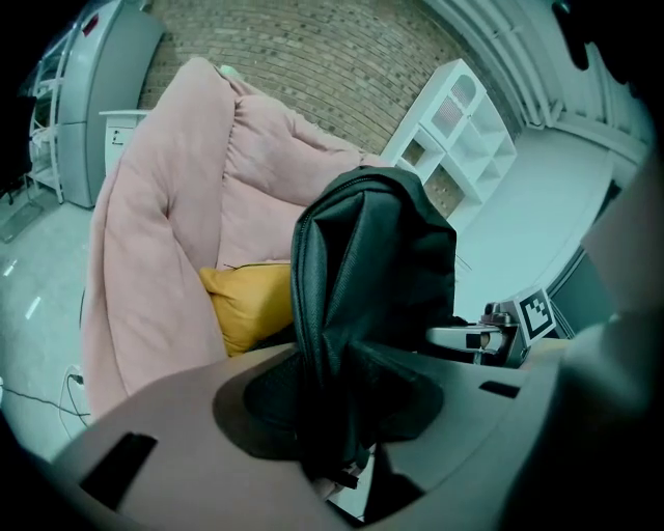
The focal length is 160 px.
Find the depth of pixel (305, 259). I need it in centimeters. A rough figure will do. 9 cm
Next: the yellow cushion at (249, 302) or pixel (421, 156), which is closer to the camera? the yellow cushion at (249, 302)
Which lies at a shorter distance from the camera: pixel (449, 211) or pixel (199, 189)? pixel (199, 189)
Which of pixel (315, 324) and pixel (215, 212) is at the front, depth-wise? pixel (315, 324)
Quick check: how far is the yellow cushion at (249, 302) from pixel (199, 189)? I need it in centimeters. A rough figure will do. 19 cm
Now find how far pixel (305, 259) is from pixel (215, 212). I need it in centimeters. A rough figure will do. 24 cm
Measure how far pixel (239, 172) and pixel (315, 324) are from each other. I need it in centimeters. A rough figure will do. 31 cm
